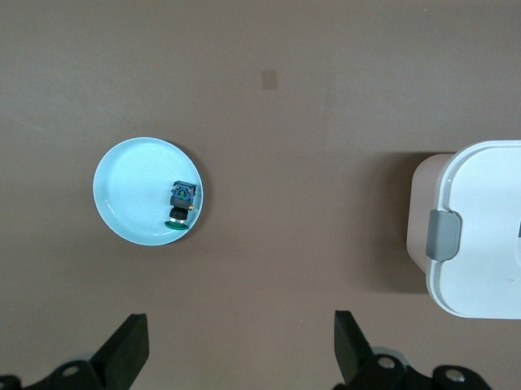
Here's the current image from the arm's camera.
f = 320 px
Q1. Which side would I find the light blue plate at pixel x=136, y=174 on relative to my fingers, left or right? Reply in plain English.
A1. With respect to the fingers, the light blue plate at pixel x=136, y=174 is located on the left.

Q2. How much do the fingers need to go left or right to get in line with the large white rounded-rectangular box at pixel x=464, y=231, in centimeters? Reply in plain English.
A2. With respect to the gripper tips, the lateral displacement of the large white rounded-rectangular box at pixel x=464, y=231 is 26.0 cm right.

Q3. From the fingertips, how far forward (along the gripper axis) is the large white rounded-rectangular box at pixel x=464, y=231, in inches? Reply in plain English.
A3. Projected onto the approach axis, the distance from the fingertips to the large white rounded-rectangular box at pixel x=464, y=231 comes to 8.9 in.

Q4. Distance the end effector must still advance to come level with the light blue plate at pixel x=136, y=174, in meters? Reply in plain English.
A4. The approach depth from the fingertips to the light blue plate at pixel x=136, y=174 is about 0.382 m.

